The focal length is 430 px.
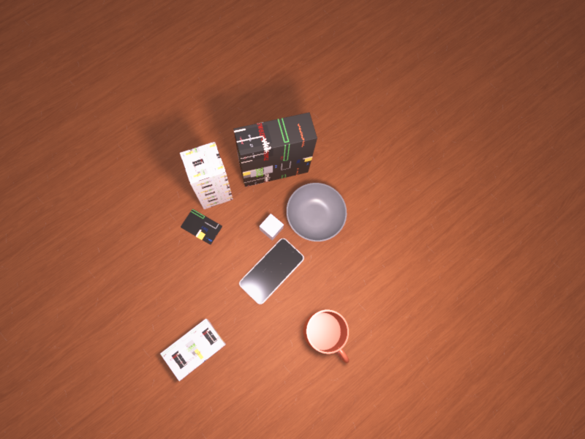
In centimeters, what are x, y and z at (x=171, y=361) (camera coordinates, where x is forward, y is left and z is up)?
(93.4, 26.1, -30.5)

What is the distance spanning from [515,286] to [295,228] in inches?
21.75

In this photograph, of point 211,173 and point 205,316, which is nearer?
point 211,173

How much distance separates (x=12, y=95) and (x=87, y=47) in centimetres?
22.1

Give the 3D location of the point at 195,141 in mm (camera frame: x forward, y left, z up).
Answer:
(1091, 244, 196)

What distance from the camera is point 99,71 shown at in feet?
3.684

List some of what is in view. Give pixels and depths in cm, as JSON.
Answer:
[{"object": "box", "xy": [193, 349], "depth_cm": 94.2}, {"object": "phone", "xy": [271, 271], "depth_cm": 101.6}, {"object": "card", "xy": [201, 226], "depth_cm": 103.9}, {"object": "mug", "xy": [327, 333], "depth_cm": 99.3}]

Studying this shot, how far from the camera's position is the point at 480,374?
0.995 meters

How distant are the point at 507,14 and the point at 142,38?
1.022 metres

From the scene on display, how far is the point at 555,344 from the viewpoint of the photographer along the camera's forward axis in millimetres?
1021

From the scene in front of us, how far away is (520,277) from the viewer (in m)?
1.055

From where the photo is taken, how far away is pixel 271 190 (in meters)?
1.072

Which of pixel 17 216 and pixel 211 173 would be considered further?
pixel 17 216

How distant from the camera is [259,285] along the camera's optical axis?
100.6 centimetres

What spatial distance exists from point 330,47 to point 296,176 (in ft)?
1.259

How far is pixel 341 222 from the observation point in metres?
1.030

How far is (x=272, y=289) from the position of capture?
39.58 inches

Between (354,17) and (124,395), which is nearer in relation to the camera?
(124,395)
